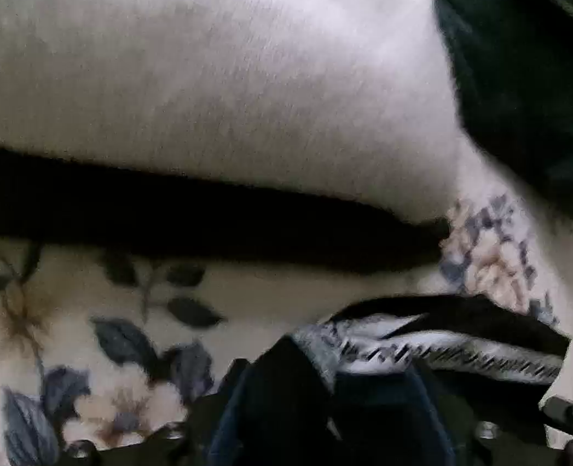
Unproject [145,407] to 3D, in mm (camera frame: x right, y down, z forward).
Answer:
(-60, 68, 115)

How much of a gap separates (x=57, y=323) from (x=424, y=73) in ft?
0.617

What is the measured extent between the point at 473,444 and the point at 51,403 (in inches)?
5.77

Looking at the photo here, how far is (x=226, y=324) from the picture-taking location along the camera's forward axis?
14.2 centimetres

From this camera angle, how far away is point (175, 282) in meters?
0.139

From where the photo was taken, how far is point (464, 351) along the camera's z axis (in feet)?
0.416

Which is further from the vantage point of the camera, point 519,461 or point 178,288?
point 178,288

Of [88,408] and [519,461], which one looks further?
[88,408]

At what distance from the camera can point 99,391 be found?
10.9 centimetres

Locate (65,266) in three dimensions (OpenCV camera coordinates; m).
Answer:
(-0.095, 0.011, 0.121)

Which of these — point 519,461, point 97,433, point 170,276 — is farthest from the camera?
point 170,276

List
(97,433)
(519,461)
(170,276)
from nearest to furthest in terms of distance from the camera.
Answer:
1. (519,461)
2. (97,433)
3. (170,276)

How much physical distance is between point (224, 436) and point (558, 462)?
0.088 metres

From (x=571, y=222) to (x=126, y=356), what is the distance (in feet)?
1.807

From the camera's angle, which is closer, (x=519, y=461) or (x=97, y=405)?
(x=519, y=461)

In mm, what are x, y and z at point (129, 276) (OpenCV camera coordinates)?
(-68, 17, 132)

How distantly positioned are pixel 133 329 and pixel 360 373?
9.4cm

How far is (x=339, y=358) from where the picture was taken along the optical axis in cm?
12.3

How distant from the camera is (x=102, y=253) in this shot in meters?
0.130

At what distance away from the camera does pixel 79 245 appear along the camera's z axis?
0.416 feet

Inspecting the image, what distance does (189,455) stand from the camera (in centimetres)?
6.5

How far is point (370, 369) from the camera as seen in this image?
0.120 meters

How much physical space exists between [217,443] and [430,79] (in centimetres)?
15.6
